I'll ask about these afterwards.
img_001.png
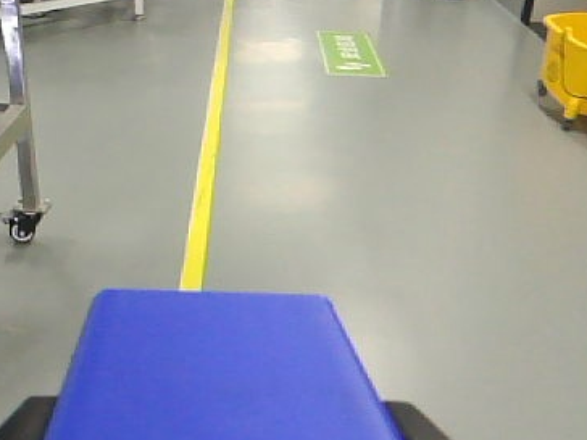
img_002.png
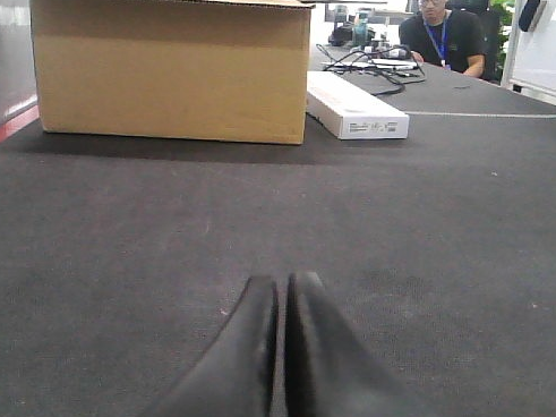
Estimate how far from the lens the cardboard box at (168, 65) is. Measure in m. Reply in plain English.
The estimated depth of the cardboard box at (168, 65) from the camera is 0.92 meters.
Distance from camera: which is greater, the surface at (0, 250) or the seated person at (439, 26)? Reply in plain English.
Comparing the surface at (0, 250) with the seated person at (439, 26), the object at greater depth is the seated person at (439, 26).
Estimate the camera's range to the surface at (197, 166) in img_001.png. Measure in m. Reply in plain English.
The surface at (197, 166) in img_001.png sits 2.61 meters from the camera.
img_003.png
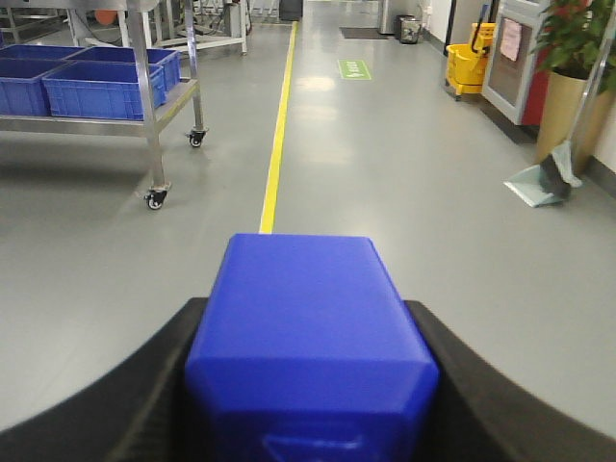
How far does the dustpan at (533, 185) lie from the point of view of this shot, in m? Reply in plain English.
From where the picture was taken, the dustpan at (533, 185) is about 2.40 meters away.
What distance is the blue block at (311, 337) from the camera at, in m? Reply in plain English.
The blue block at (311, 337) appears at a camera distance of 0.10 meters.
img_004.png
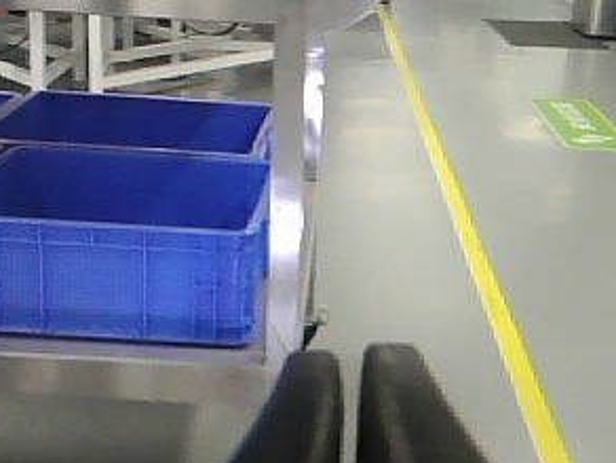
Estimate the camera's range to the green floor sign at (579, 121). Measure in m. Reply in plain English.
Relative to the camera, the green floor sign at (579, 121) sits at a depth of 3.99 meters.
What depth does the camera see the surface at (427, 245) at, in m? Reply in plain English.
The surface at (427, 245) lies at roughly 2.71 meters from the camera.
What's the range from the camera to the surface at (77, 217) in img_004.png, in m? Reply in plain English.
The distance from the camera to the surface at (77, 217) in img_004.png comes out to 1.63 meters.
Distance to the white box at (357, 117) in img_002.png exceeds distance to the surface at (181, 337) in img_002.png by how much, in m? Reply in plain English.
The additional distance from the camera to the white box at (357, 117) in img_002.png, beyond the surface at (181, 337) in img_002.png, is 0.60 meters.
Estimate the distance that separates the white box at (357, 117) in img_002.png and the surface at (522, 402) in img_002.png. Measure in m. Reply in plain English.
Between the white box at (357, 117) in img_002.png and the surface at (522, 402) in img_002.png, the distance is 0.71 meters.
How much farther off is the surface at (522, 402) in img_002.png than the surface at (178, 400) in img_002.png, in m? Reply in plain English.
Seen from the camera, the surface at (522, 402) in img_002.png lies further off than the surface at (178, 400) in img_002.png by about 0.31 meters.
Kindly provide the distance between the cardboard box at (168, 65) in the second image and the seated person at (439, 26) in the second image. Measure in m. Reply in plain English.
Between the cardboard box at (168, 65) in the second image and the seated person at (439, 26) in the second image, the distance is 2.54 meters.
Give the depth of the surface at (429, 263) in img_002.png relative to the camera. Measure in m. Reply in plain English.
The distance from the camera to the surface at (429, 263) in img_002.png comes out to 0.58 meters.
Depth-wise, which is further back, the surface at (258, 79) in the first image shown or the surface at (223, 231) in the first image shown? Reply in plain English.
Of the surface at (258, 79) in the first image shown and the surface at (223, 231) in the first image shown, the one sitting further away is the surface at (258, 79) in the first image shown.
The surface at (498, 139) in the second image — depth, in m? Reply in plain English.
The camera is separated from the surface at (498, 139) in the second image by 1.11 meters.
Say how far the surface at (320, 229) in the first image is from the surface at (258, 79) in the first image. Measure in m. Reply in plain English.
As the crow flies, the surface at (320, 229) in the first image to the surface at (258, 79) in the first image is 1.34 meters.
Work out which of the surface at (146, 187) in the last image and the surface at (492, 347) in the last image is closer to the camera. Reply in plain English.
Of the surface at (146, 187) in the last image and the surface at (492, 347) in the last image, the shallower in depth is the surface at (146, 187) in the last image.
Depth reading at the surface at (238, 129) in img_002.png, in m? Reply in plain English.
The surface at (238, 129) in img_002.png lies at roughly 0.97 meters from the camera.
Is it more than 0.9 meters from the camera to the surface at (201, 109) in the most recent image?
yes
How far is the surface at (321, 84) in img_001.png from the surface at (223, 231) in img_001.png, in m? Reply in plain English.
Going straight from the surface at (321, 84) in img_001.png to the surface at (223, 231) in img_001.png covers 1.39 meters.
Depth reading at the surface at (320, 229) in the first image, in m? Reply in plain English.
The surface at (320, 229) in the first image appears at a camera distance of 2.30 meters.
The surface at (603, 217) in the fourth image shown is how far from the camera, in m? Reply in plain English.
Looking through the camera, the surface at (603, 217) in the fourth image shown is about 3.00 meters away.
